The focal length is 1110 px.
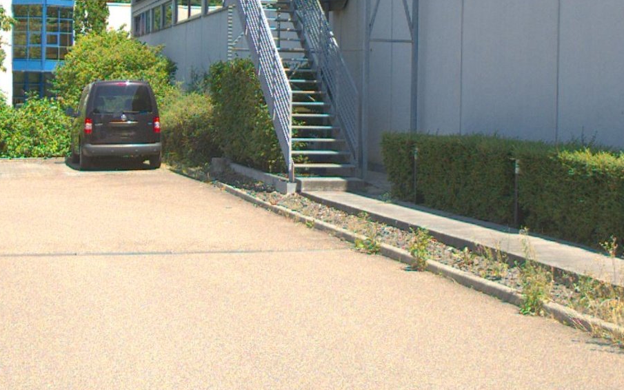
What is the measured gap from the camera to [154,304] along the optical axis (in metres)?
8.64

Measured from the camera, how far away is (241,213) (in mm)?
15907

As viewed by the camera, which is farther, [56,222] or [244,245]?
[56,222]

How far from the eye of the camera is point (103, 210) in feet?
53.5

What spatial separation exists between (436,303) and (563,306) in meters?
1.11

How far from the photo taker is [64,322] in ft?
26.4

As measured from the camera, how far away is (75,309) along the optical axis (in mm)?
8453

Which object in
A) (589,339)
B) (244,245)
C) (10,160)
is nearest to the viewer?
(589,339)

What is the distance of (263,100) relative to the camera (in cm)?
1926

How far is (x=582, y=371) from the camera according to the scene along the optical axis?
6.78m

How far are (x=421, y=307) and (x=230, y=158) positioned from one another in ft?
42.7

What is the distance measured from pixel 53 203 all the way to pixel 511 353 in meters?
11.4

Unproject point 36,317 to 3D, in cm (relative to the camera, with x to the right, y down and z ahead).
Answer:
(-202, 85, 816)

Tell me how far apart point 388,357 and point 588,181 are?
461cm

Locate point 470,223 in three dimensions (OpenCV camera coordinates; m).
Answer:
(1.76, 0.30, 12.50)

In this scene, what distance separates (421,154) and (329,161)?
457cm

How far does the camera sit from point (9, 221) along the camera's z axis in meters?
14.9

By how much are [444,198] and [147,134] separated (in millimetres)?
10686

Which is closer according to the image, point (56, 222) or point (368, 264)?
point (368, 264)

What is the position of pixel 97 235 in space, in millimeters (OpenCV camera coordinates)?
(-2520, 456, 13064)

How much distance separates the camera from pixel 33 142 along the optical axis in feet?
89.3

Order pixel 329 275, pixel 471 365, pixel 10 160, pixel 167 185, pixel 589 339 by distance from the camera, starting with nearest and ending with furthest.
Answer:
pixel 471 365 < pixel 589 339 < pixel 329 275 < pixel 167 185 < pixel 10 160

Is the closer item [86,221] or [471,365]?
[471,365]
